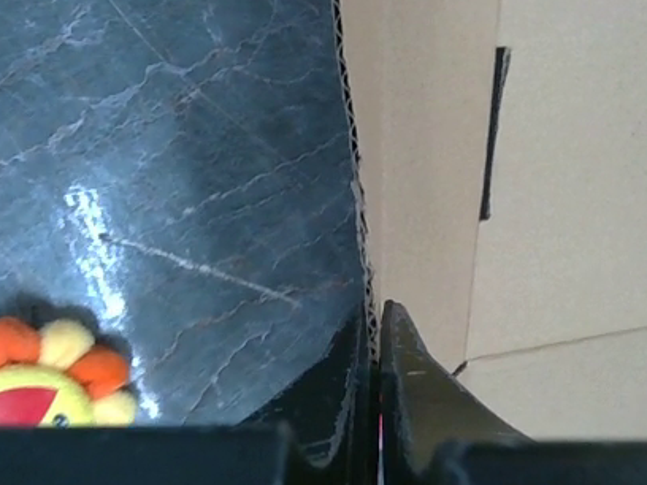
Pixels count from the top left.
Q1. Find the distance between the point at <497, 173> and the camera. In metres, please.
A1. around 0.227 metres

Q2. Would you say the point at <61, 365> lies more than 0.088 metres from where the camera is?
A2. yes

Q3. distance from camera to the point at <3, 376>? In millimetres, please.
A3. around 188 millimetres

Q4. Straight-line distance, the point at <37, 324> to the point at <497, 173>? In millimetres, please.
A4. around 165 millimetres

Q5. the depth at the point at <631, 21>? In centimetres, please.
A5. around 22.5 centimetres

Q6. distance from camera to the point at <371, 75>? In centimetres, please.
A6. around 20.6 centimetres

